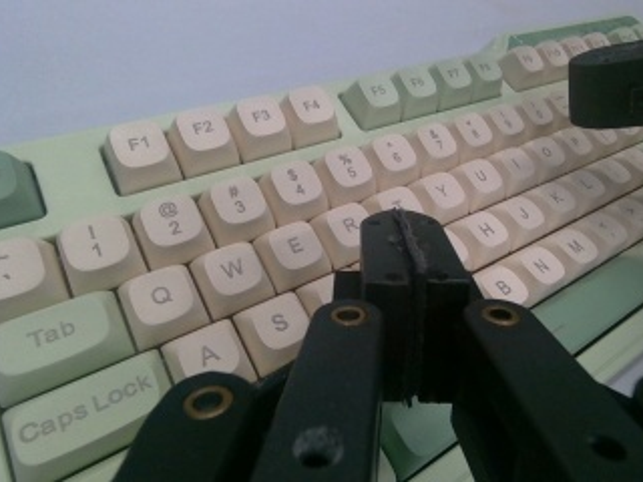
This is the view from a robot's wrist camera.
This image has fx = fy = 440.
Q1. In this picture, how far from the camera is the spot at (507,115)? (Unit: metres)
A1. 0.171

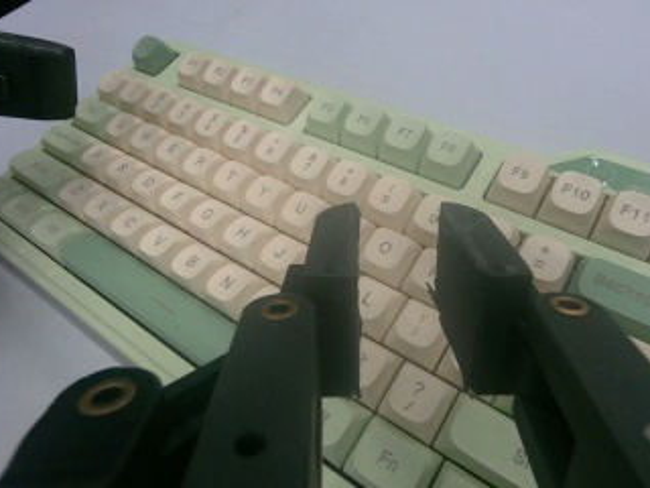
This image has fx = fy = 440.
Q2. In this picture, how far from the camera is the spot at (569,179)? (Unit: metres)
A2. 0.141

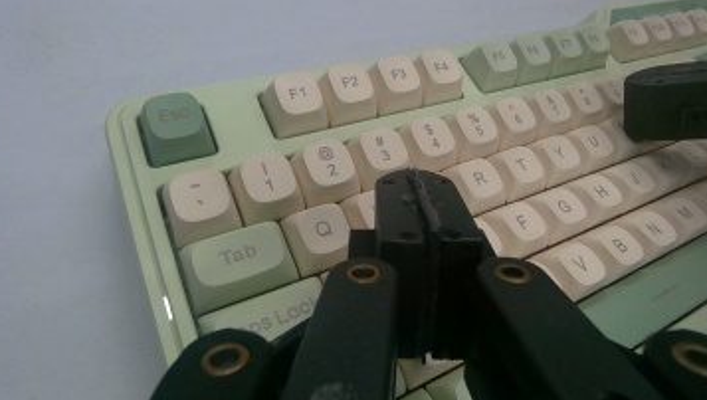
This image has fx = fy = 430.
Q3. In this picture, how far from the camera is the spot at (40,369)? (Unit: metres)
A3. 0.118

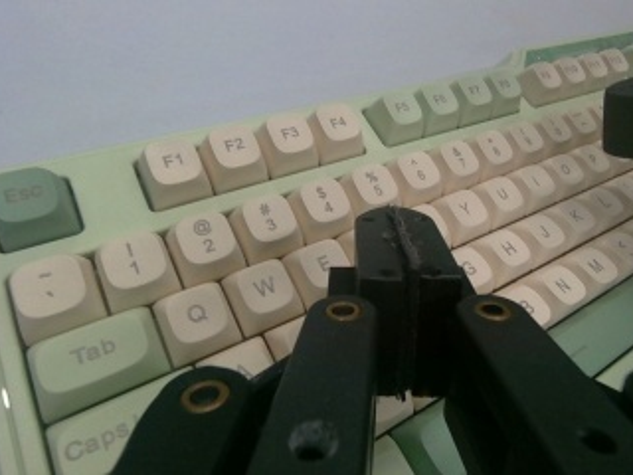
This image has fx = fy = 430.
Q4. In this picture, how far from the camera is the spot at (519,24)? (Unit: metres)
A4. 0.300

